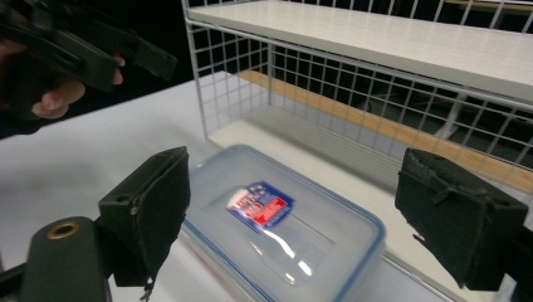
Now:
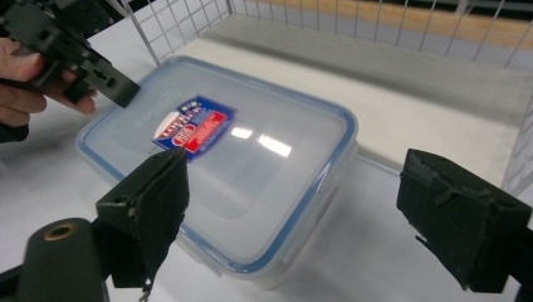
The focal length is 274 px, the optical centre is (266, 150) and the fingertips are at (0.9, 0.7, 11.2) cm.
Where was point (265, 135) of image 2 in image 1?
[317, 226]
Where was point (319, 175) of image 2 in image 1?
[357, 268]
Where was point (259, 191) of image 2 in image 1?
[313, 272]
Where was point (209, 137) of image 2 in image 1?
[273, 217]
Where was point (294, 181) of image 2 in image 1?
[338, 269]
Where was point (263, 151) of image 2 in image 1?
[315, 239]
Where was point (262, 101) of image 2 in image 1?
[313, 196]
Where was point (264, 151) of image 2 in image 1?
[316, 239]
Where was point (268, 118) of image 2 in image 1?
[319, 213]
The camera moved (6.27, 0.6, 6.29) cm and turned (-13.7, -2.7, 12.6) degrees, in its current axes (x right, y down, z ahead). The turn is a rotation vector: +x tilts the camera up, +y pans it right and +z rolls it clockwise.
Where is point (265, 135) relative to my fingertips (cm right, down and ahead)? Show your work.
Match in image 1: (317, 226)
Lens distortion: small
Without the rotation = (317, 226) rotated by (13.7, 2.7, -12.6) degrees = (337, 146)
Shift in x = 337 - 265 = 72 px
Pixels from centre = 337 - 266 = 71 px
Depth = (focal length * move right - pixels from centre * move ahead) / shift = (274 * 6.27 - 71 * 6.29) / 72 = (1717.98 - 446.59) / 72 = 1271.39 / 72 = 17.7 cm
Right of the camera = (x - centre x) * depth / focal length = (265 - 266) * 17.7 / 274 = -0.1 cm
Down from the camera = (y - centre y) * depth / focal length = (135 - 150) * 17.7 / 274 = -1.0 cm
From the fingertips = (right, down, depth) - fingertips = (-0.1, -1.0, 17.7) - (0.9, 0.7, 11.2) = (-1.0, -1.7, 6.5) cm
Would the fingertips close on that exact spot? no
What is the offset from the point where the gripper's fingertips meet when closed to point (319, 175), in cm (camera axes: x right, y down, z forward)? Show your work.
Match in image 1: (357, 268)
Lens distortion: small
Without the rotation = (357, 268) rotated by (13.7, 2.7, -12.6) degrees = (381, 176)
Shift in x = 381 - 319 = 62 px
Pixels from centre = 381 - 266 = 115 px
Depth = (focal length * move right - pixels from centre * move ahead) / shift = (274 * 6.27 - 115 * 6.29) / 62 = (1717.98 - 723.35) / 62 = 994.63 / 62 = 16.0 cm
Right of the camera = (x - centre x) * depth / focal length = (319 - 266) * 16.0 / 274 = 3.1 cm
Down from the camera = (y - centre y) * depth / focal length = (175 - 150) * 16.0 / 274 = 1.5 cm
From the fingertips = (right, down, depth) - fingertips = (3.1, 1.5, 16.0) - (0.9, 0.7, 11.2) = (2.2, 0.8, 4.8) cm
Would the fingertips close on that exact spot? no
